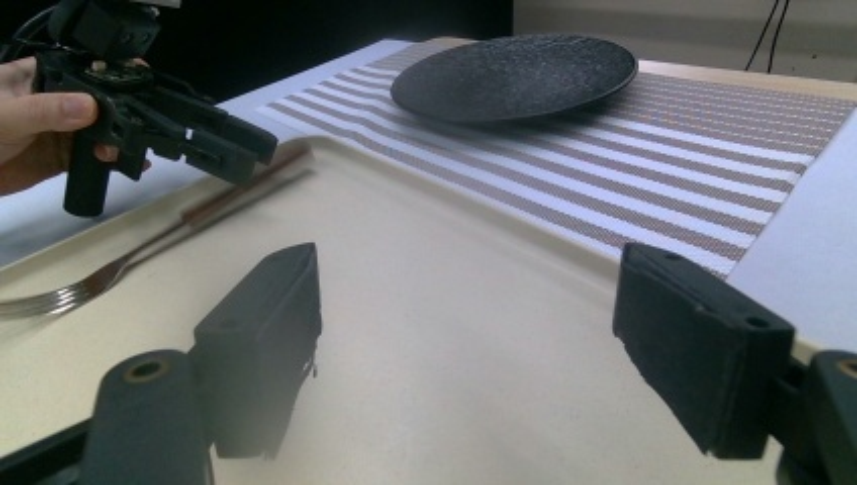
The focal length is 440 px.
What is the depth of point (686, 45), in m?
1.281
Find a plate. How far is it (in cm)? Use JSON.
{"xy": [522, 75], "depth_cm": 40.6}
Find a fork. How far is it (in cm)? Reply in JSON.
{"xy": [69, 298], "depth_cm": 24.9}
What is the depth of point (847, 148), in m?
0.254
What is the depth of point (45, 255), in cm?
27.6
